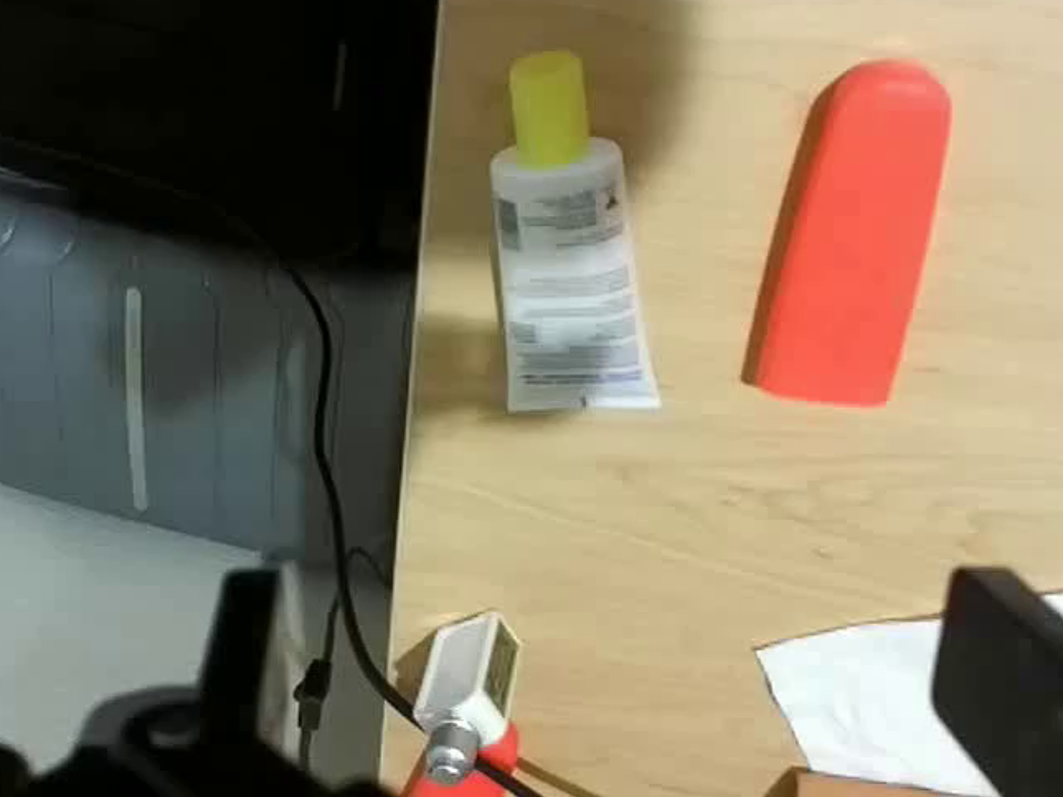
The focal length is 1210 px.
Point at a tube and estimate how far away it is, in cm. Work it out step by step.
Pixel: (570, 269)
Opposite edges: (494, 239), (629, 227)
Span in pixels = sqrt((629 - 494)**2 + (239 - 227)**2) = 136 px
True span ~ 4.2 cm
Distance = focal length * true span / span in pixels = 1210 * 4.2 / 136 = 37.4 cm
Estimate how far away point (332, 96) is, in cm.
93.8
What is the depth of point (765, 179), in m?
0.378
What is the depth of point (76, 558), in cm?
128.1
